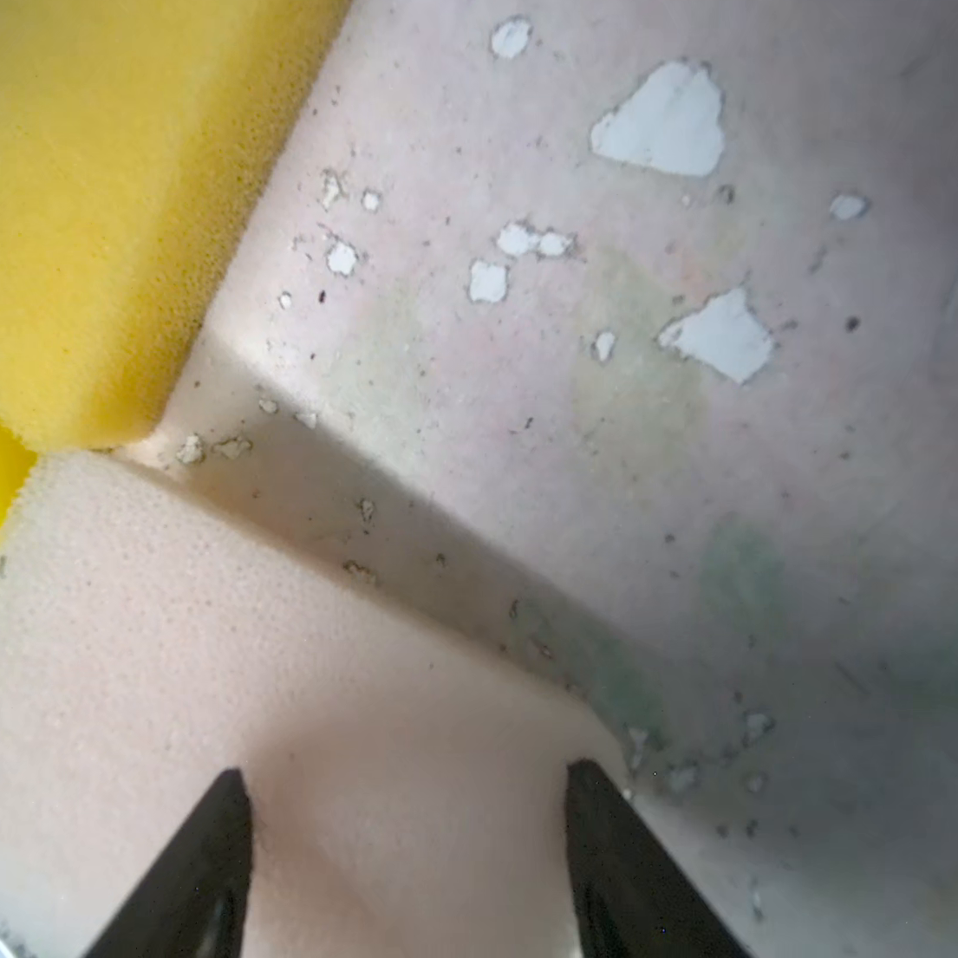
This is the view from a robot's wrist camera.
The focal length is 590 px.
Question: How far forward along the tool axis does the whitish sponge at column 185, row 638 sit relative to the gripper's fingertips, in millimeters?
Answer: 16

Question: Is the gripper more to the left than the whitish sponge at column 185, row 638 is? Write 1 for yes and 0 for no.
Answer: 0

